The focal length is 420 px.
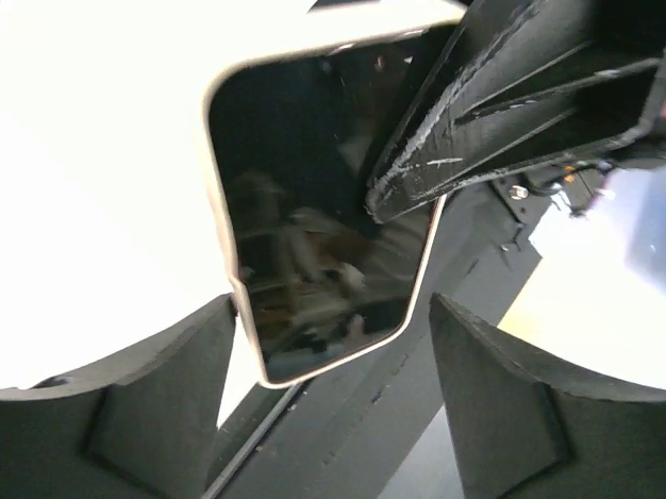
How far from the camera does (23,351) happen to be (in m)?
0.254

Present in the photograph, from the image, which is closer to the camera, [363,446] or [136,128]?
[136,128]

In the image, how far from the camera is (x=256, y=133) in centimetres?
9.0

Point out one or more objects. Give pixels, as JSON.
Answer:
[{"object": "phone", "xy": [315, 206]}]

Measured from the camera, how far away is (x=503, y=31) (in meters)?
0.088

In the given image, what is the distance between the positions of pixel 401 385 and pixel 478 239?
0.506 feet

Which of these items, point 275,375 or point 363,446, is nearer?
point 275,375

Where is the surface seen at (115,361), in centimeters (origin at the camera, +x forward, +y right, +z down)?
(8.8, -4.6, 2.4)

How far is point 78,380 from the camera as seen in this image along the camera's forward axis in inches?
2.97

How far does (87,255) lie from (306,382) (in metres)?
0.186

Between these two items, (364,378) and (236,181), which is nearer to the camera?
(236,181)

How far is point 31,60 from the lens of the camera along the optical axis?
0.798ft

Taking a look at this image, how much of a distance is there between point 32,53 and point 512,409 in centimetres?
30.2

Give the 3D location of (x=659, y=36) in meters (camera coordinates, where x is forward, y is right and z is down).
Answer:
(0.096, 0.076, -0.049)

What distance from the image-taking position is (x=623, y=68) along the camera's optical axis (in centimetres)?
9.9

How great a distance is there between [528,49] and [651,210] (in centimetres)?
55.8

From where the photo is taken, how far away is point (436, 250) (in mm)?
379

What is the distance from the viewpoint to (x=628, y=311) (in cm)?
51.7
